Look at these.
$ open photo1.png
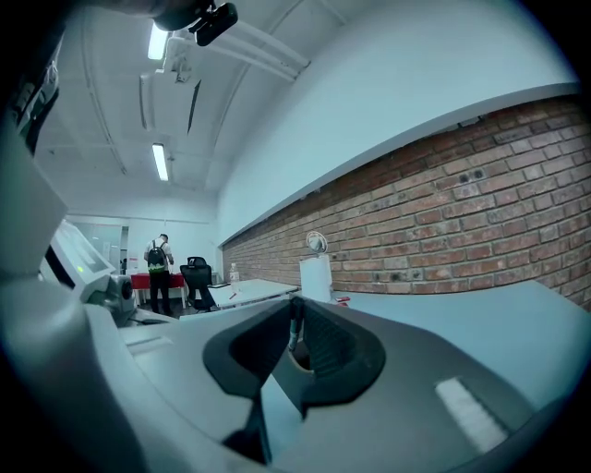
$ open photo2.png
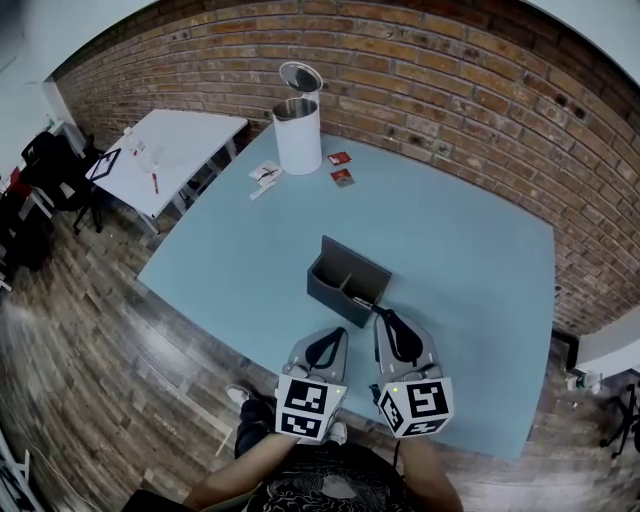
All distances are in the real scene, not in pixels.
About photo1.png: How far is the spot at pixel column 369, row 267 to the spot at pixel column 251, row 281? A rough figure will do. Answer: ~123 centimeters
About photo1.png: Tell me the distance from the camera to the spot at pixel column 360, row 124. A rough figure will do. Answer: I'd estimate 54 centimeters.
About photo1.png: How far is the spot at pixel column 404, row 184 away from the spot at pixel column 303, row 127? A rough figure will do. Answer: 78 centimeters
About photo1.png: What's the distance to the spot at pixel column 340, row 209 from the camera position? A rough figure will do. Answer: 79 centimeters from the camera.
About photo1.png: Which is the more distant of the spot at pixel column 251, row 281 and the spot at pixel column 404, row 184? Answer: The spot at pixel column 251, row 281 is the farther one.
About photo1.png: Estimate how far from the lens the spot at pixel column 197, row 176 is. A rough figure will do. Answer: 283 centimeters or so.
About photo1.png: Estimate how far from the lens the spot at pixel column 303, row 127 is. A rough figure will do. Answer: Estimated at 86 centimeters.
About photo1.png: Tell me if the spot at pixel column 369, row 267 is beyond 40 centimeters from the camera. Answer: Yep.
